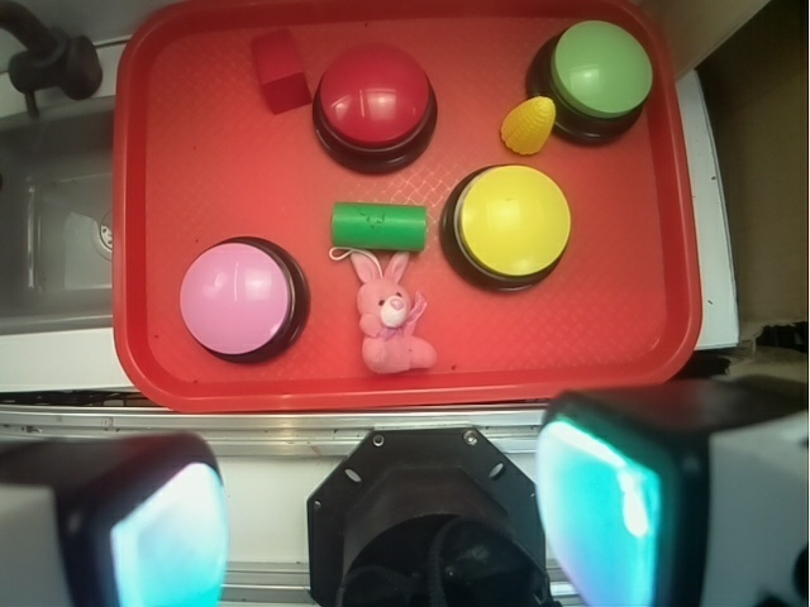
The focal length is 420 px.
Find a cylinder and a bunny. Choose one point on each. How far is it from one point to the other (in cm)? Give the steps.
Cylinder: at (380, 228), depth: about 27.1 cm
Bunny: at (390, 318), depth: about 26.6 cm
Gap across the image: about 5.9 cm
Depth gap = 27.1 - 26.6 = 0.5 cm
Straight-line distance = sqrt(gap across the image^2 + depth gap^2) = sqrt(5.9^2 + 0.5^2) = 5.9 cm
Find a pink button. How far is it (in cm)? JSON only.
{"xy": [237, 299], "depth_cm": 26.1}
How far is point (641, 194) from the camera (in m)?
0.304
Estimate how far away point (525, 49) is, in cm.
30.7
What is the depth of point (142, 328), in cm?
28.5
